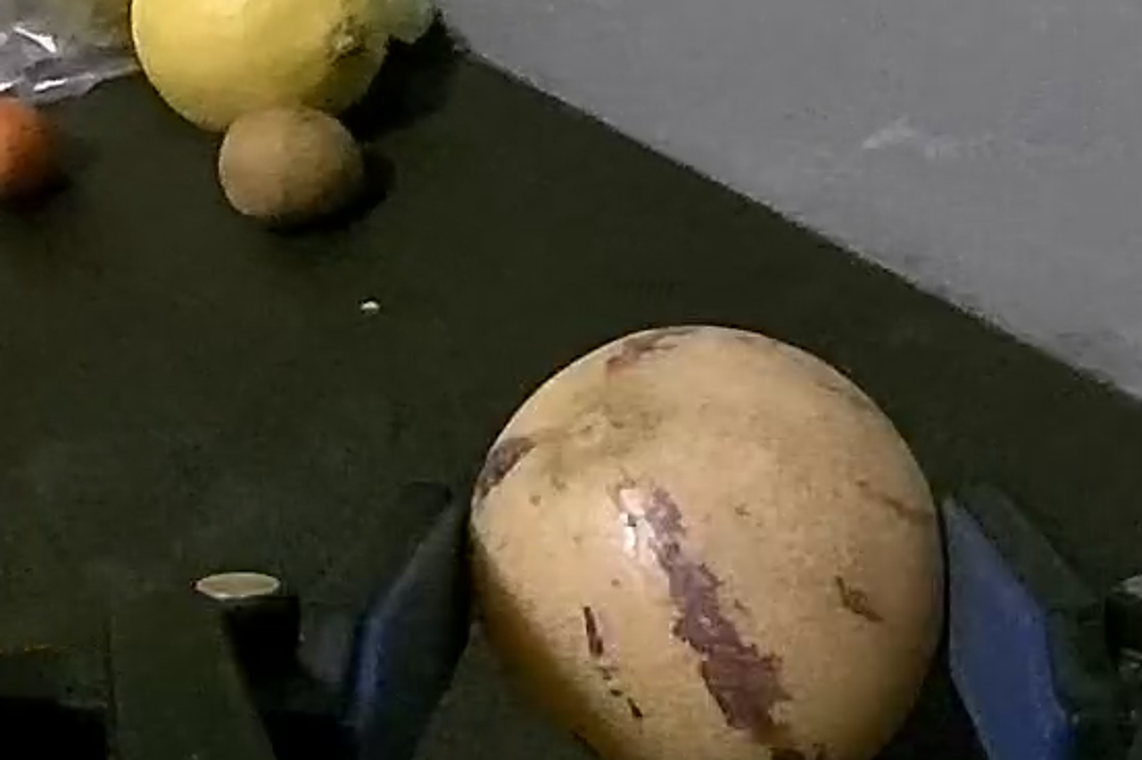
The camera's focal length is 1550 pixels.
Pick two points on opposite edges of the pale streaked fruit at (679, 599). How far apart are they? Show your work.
Physical size ≈ 4.1 cm
Endpoints: (558, 721), (874, 404)
Size in pixels = √((874 − 558)² + (721 − 404)²) = 448 px
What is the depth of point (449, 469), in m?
0.256
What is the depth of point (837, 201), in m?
0.281
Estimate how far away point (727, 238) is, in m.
0.293
